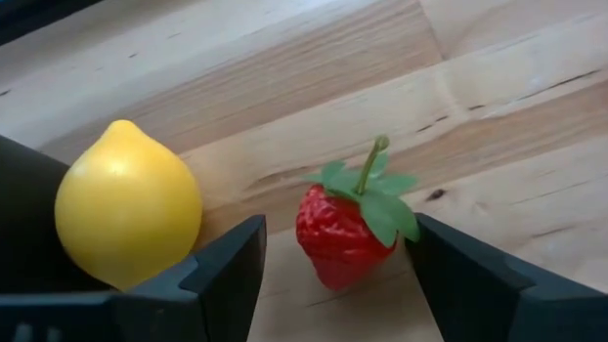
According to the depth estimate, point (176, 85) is 14.8 cm from the camera.
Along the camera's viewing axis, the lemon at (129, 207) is 9.5 cm out.
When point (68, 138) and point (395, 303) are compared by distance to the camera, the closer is point (395, 303).
